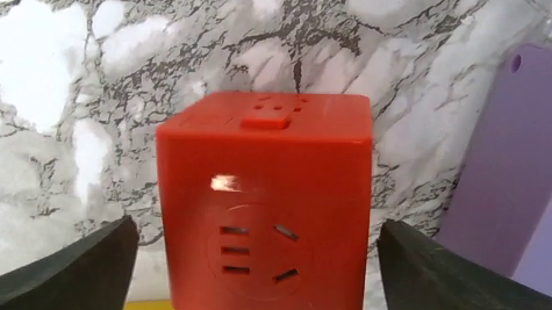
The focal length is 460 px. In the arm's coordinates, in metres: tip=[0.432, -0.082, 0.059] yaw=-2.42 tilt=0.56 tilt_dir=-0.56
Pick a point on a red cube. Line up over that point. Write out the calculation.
Red cube: at (265, 173)
Spot straight below the gripper: (260, 231)
Offset right in the picture ≈ 0.007 m
Offset up in the picture ≈ 0.027 m
Picture right, in the arm's axes = (cos(yaw), sin(yaw)) = (cos(-2.42), sin(-2.42)) = (-0.751, -0.661)
Picture up, in the arm's axes = (-sin(yaw), cos(yaw)) = (0.661, -0.751)
Move = offset right × picture right + offset up × picture up = 0.007 × (-0.751, -0.661) + 0.027 × (0.661, -0.751) = (0.013, -0.025) m
Goal = tip + move = (0.432, -0.082) + (0.013, -0.025) = (0.445, -0.107) m
Distance to move = √(0.013² + (-0.025)²) = 0.028 m
Already lined up (within 0.02 m)? 0.028 ≥ 0.02, so no
